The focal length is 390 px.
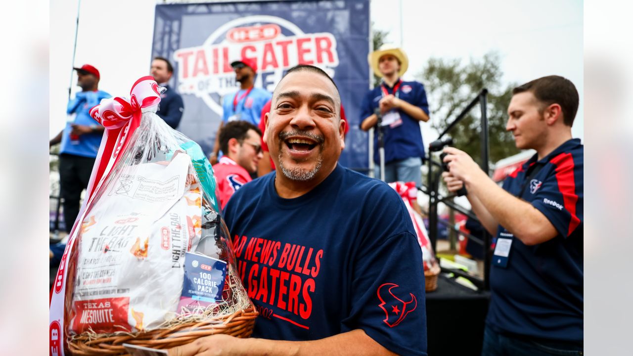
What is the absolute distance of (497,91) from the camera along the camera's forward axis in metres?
13.3

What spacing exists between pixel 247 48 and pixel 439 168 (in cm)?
359

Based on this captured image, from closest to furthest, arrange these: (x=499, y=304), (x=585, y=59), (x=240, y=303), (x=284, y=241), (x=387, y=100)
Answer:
1. (x=585, y=59)
2. (x=240, y=303)
3. (x=284, y=241)
4. (x=499, y=304)
5. (x=387, y=100)

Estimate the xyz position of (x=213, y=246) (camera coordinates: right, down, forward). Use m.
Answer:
(-0.27, 0.18, 1.03)

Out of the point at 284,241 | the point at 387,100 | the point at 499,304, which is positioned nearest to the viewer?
the point at 284,241

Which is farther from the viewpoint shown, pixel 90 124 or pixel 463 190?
pixel 90 124

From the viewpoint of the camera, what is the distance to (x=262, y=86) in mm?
5891

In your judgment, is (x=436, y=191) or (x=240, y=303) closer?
(x=240, y=303)

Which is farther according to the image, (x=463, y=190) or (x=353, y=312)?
(x=463, y=190)

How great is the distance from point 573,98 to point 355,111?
147 inches

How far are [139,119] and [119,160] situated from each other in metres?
0.13

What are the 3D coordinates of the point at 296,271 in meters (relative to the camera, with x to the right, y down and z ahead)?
(-0.06, 0.28, 1.17)

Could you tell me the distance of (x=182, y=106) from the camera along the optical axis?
13.8 feet

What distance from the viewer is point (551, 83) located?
2012mm

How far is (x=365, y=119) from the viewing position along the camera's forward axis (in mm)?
4055

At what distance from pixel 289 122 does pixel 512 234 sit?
1.37 meters

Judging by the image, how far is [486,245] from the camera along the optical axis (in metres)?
2.79

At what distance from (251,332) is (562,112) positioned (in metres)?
1.84

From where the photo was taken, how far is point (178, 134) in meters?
1.31

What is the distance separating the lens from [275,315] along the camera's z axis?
3.86 feet

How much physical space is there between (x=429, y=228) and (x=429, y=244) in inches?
43.4

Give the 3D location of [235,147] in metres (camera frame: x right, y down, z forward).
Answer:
(-0.61, -0.23, 2.96)

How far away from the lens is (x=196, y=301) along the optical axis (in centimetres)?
89
